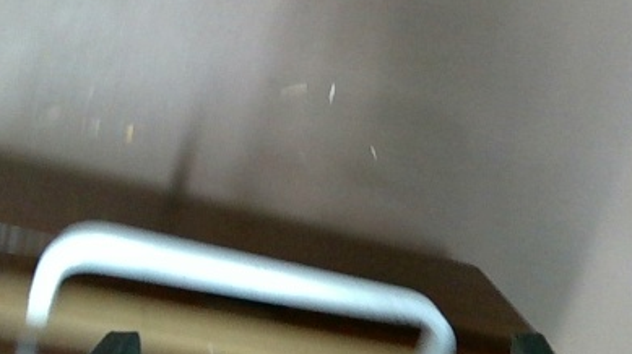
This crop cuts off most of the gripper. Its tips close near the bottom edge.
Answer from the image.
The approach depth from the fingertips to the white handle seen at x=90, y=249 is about 9 centimetres.
